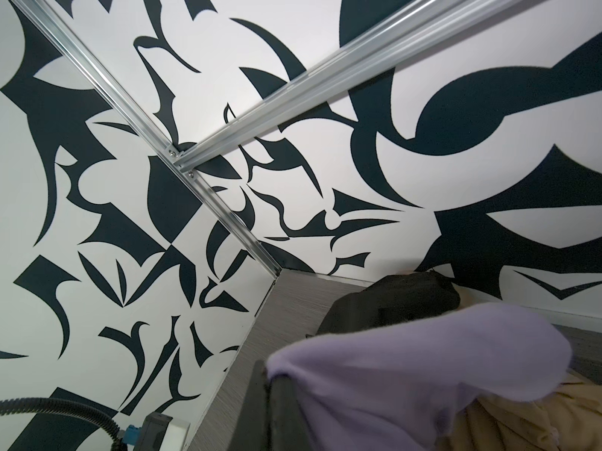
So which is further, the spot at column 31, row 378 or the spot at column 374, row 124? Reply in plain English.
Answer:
The spot at column 31, row 378 is deeper.
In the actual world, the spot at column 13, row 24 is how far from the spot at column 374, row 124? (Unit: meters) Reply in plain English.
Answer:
The distance is about 0.640 m.
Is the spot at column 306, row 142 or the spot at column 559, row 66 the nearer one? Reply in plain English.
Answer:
The spot at column 559, row 66.
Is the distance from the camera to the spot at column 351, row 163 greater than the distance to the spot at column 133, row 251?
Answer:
no
